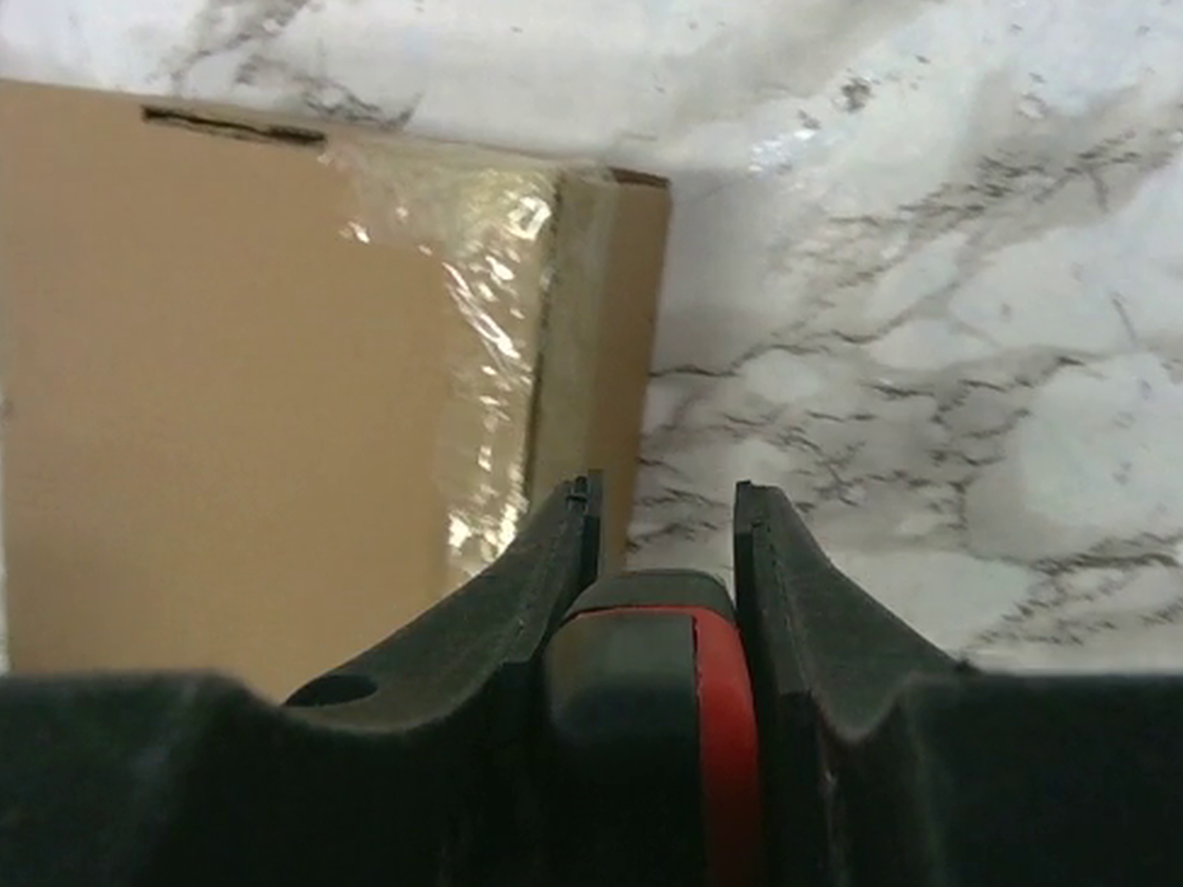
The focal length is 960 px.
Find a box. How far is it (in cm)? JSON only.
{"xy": [307, 351], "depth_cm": 23.2}
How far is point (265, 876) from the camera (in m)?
0.043
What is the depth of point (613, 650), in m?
0.088
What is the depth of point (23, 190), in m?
0.256
